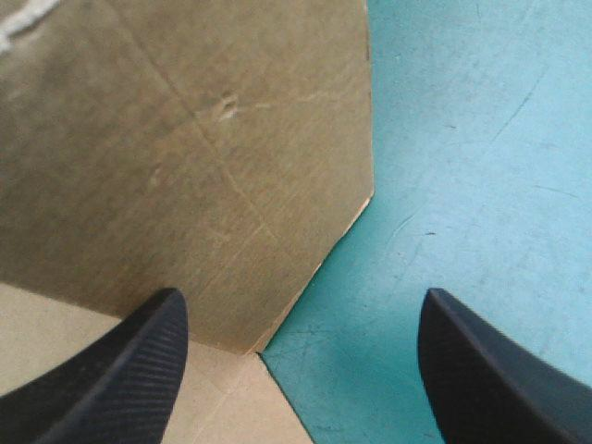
Out of the point at <397, 116> and the point at <17, 148>, which is closer in? Tell me briefly.
=> The point at <17, 148>, I think.
Work out how far the point at <56, 120> is from the camera's viewpoint. Answer in a sentence.
=> That's 7.1 cm.
Figure out whether the point at <235, 236> or the point at <52, 405> is nearer the camera. Answer in a sentence.
=> The closer one is the point at <52, 405>.
